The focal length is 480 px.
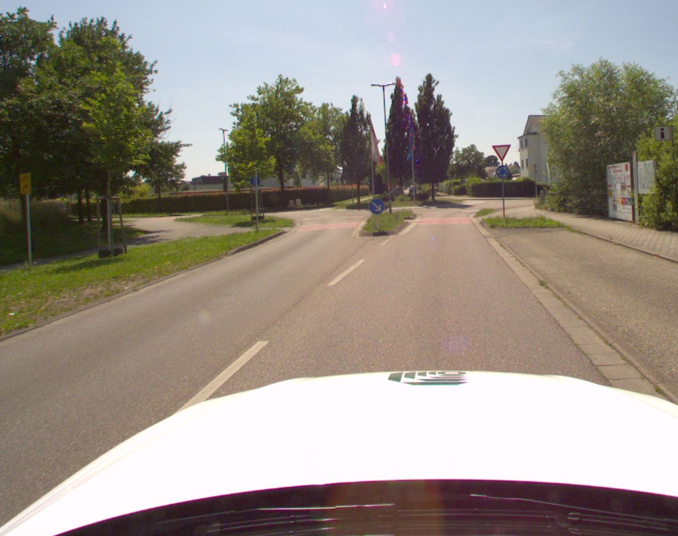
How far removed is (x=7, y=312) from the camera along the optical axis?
8736 millimetres

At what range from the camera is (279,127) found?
54129 millimetres

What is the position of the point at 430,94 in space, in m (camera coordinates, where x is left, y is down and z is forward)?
(-8.27, -15.32, 40.51)

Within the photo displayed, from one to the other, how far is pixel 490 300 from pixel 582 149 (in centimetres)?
1570

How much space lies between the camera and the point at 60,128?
22235 millimetres

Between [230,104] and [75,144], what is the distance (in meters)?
34.0

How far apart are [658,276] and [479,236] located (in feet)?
27.6

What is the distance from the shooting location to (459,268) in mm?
9233

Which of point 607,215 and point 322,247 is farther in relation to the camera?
point 607,215

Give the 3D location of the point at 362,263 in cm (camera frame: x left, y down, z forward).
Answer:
(-57, -11, 1048)

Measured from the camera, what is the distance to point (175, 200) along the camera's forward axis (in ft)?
211

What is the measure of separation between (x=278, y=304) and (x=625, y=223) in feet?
43.6

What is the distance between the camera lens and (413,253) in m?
11.8

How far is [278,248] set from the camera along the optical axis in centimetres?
1578

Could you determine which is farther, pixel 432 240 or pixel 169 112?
pixel 169 112

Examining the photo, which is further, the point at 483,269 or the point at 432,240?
the point at 432,240

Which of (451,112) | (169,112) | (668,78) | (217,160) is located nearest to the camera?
(668,78)

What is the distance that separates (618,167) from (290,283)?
1354cm

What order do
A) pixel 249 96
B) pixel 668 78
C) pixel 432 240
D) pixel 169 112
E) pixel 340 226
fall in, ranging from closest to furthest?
pixel 432 240, pixel 668 78, pixel 340 226, pixel 169 112, pixel 249 96

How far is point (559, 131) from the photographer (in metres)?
19.3

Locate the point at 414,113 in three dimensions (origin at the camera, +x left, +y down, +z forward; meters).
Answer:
(-7.97, -15.72, 47.24)

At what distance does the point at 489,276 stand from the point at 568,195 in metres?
17.1

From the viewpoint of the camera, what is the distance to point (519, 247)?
11972mm
